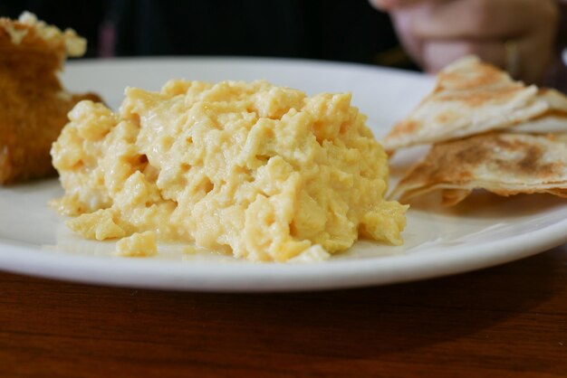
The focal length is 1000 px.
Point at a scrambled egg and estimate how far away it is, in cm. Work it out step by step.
Position in the image: (228, 170)
Edges: (52, 154), (386, 184)
Span in pixels = sqrt((386 - 52)^2 + (184 - 154)^2) = 335 px
Physical span ≈ 10.5 cm
Depth = focal length * physical span / span in pixels = 1000 * 10.5 / 335 = 31.3 cm
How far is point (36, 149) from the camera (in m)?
0.368
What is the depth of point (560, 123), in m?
0.391
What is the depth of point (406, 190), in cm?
34.3
